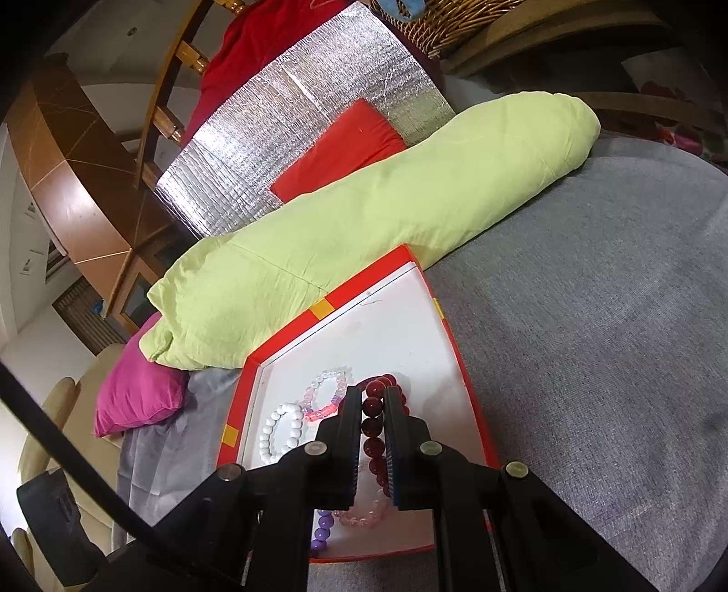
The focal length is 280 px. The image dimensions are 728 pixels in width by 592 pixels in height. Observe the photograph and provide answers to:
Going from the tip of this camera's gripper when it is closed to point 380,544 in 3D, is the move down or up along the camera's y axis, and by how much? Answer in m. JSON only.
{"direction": "down", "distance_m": 0.090}

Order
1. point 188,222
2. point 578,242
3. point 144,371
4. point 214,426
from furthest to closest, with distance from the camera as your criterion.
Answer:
point 188,222 > point 144,371 > point 214,426 > point 578,242

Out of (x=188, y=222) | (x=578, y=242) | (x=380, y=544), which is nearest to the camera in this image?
(x=380, y=544)

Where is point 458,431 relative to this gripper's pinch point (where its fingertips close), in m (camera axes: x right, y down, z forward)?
(0.050, 0.027, 0.017)

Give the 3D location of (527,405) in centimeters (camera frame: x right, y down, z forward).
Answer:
(8.9, 4.7, 13.4)

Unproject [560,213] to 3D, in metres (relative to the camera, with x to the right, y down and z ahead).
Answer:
(0.190, -0.106, 0.214)

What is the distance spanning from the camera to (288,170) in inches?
29.91

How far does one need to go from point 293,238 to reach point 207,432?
33.9cm

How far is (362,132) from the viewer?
0.66 m

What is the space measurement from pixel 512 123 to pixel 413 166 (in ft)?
0.42

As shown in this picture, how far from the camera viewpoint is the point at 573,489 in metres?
0.09

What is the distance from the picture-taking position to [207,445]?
0.35m

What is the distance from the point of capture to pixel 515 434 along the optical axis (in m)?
0.13

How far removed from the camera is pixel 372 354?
0.24 m

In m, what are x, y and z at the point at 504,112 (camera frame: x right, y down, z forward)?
(0.155, -0.238, 0.225)

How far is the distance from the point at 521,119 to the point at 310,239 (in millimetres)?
289

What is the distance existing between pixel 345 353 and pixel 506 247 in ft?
0.61

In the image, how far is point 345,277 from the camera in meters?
0.33

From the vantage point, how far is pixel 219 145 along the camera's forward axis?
70.3cm

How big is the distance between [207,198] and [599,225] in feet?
3.52

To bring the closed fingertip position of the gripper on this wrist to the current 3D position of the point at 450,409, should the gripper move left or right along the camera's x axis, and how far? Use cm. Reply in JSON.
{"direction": "right", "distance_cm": 4.9}

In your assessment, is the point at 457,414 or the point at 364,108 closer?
the point at 457,414

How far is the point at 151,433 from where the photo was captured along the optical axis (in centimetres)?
50.6

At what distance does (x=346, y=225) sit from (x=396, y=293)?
102 millimetres

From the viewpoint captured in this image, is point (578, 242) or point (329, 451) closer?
point (329, 451)

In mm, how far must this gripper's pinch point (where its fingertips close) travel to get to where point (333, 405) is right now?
106

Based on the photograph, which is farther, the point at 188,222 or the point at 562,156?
the point at 188,222
